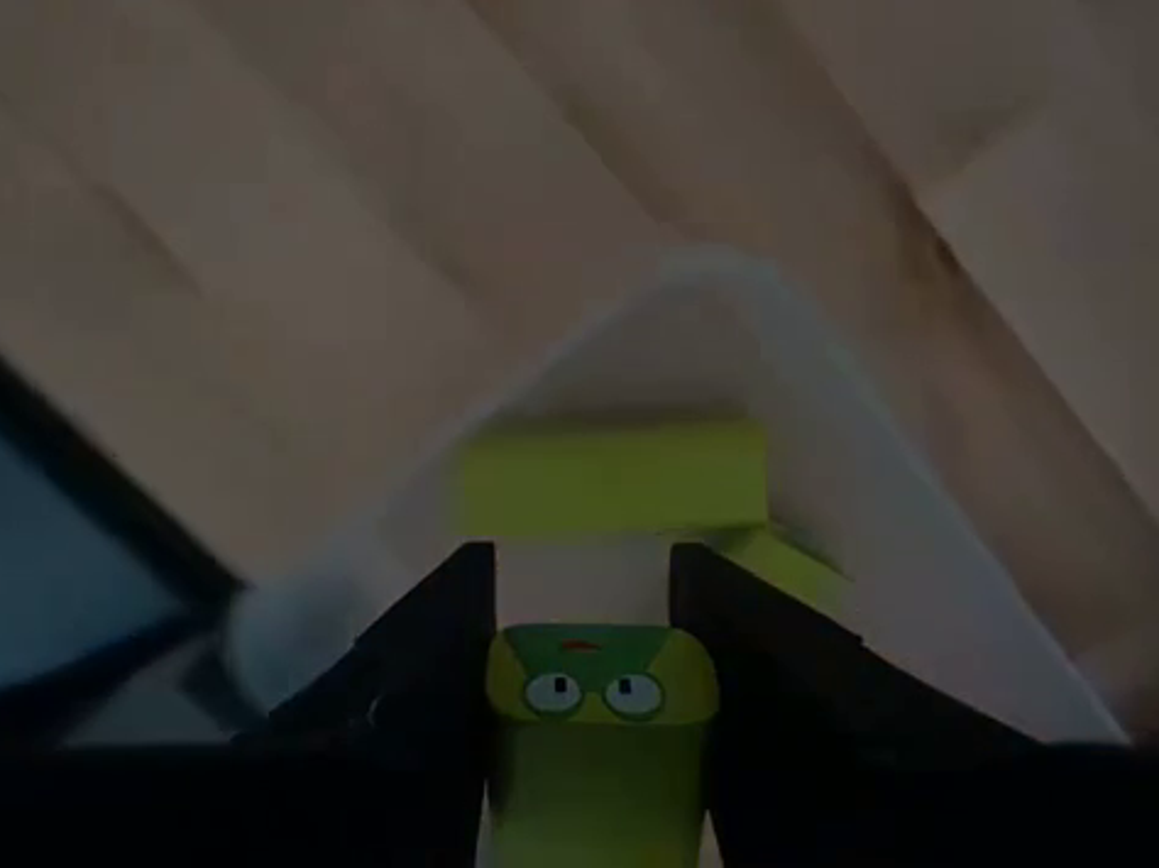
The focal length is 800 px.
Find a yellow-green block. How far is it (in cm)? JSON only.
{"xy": [561, 480], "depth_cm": 17.5}
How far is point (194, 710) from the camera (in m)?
0.244
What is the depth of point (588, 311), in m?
0.190
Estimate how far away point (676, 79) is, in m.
0.171
